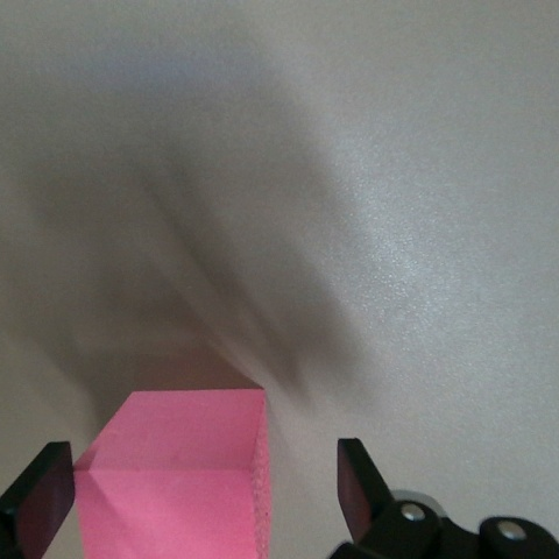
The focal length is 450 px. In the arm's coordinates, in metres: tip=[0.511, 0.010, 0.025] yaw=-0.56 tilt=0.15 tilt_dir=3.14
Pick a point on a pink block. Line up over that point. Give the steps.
Pink block: at (171, 480)
Spot straight below the gripper: (205, 445)
Error right in the image ≈ -0.004 m
Error up in the image ≈ 0.007 m, after correcting for the viewing angle (in raw pixels, the point is below the landing spot)
Image right, in the arm's axes = (cos(yaw), sin(yaw)) = (cos(-0.56), sin(-0.56)) = (0.847, -0.531)
Image up, in the arm's axes = (-sin(yaw), cos(yaw)) = (0.531, 0.847)
Move = error right × image right + error up × image up = -0.004 × (0.847, -0.531) + 0.007 × (0.531, 0.847) = (0.000, 0.008) m
Goal = tip + move = (0.511, 0.010) + (0.000, 0.008) = (0.511, 0.018) m
Distance to move = √(0.000² + 0.008²) = 0.008 m
Lined up already (within 0.02 m)? 0.008 < 0.02, so yes
